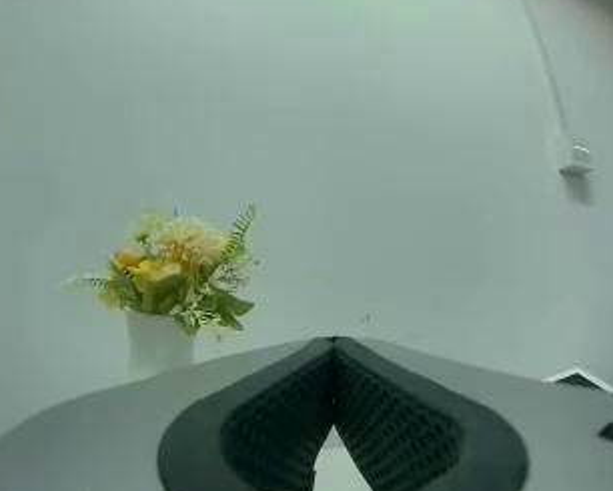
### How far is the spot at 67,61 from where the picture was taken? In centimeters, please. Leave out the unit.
52.7

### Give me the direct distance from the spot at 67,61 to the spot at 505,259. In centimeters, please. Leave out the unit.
107.6

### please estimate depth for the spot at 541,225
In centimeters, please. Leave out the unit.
55.7

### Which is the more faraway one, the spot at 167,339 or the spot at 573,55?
spot at 573,55

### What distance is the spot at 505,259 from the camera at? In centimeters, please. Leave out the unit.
54.5

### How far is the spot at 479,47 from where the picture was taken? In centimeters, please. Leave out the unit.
59.2

